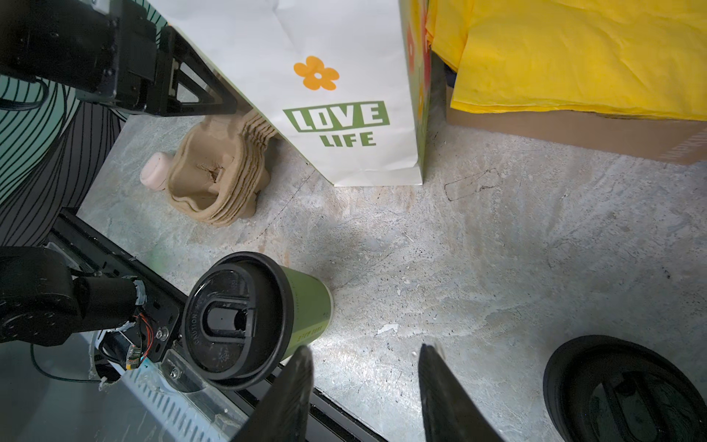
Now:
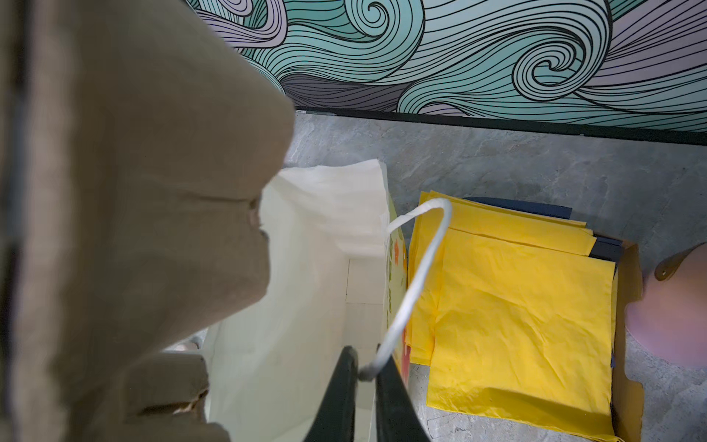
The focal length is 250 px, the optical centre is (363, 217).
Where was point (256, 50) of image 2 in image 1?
out of view
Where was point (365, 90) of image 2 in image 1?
out of view
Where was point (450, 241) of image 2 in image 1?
out of view
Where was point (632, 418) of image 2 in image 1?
out of view
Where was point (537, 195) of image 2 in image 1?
out of view
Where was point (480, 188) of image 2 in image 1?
out of view
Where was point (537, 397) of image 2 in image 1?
[604, 108]
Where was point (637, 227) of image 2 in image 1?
out of view
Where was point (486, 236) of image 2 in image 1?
out of view
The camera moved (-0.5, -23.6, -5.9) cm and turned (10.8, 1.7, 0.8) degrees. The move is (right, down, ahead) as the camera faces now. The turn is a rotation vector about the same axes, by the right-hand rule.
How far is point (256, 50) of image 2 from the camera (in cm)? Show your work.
Match in image 1: out of view, so can't triangulate
Depth by eye: about 59.5 cm
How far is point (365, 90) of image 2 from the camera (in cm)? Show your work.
Match in image 1: out of view, so can't triangulate
Depth by eye: about 57.6 cm
